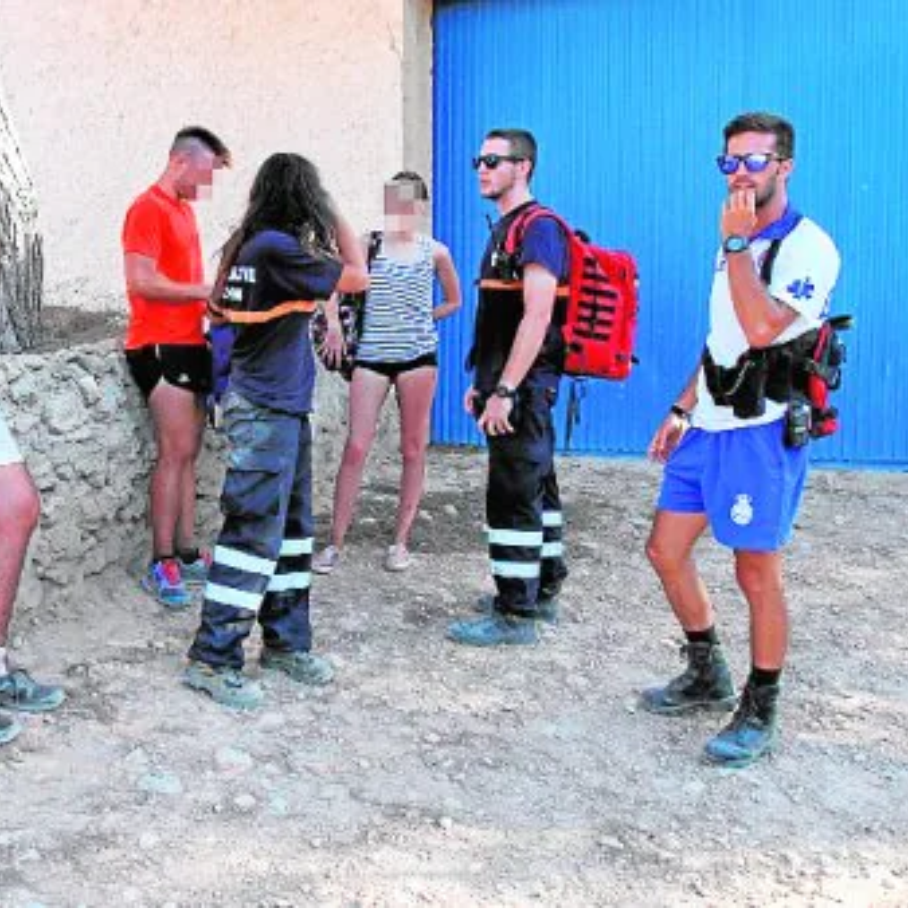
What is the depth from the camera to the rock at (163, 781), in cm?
399.0
